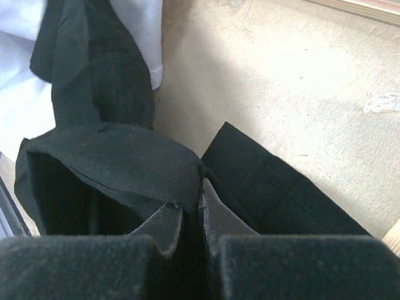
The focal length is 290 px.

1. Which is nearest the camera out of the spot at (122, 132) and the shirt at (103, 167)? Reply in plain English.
The closer one is the shirt at (103, 167).
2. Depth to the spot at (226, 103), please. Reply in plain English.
Close to 269 millimeters.
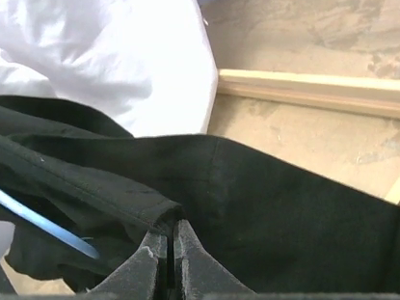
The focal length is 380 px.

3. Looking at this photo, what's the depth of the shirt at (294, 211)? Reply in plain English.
230 millimeters from the camera.
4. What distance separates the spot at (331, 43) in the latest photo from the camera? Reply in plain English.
533 millimeters or so.
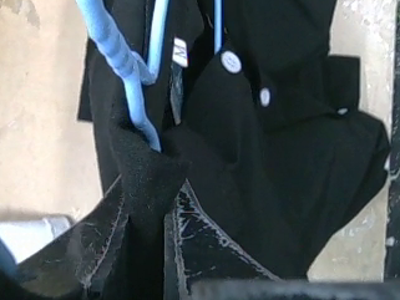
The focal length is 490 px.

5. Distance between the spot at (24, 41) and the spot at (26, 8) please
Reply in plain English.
My estimate is 37 millimeters.
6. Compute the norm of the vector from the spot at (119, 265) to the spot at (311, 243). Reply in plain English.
approx 370 millimeters
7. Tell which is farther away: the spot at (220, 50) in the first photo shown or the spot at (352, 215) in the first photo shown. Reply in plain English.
Farther: the spot at (220, 50) in the first photo shown
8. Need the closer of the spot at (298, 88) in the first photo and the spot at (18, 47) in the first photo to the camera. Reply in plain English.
Looks like the spot at (298, 88) in the first photo.
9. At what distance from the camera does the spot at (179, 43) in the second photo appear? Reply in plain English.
I'd say 577 millimeters.
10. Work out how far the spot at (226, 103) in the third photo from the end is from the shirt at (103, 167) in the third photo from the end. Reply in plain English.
The distance is about 166 millimeters.
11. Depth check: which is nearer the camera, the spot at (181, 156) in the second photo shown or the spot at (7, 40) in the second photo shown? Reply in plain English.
The spot at (181, 156) in the second photo shown, I think.
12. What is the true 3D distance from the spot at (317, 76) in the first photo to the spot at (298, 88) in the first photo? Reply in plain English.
Best guess: 16 millimeters.
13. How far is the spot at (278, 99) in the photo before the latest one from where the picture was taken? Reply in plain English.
Estimated at 505 millimeters.
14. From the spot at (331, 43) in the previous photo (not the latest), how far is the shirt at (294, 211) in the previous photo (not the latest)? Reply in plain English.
roughly 372 millimeters
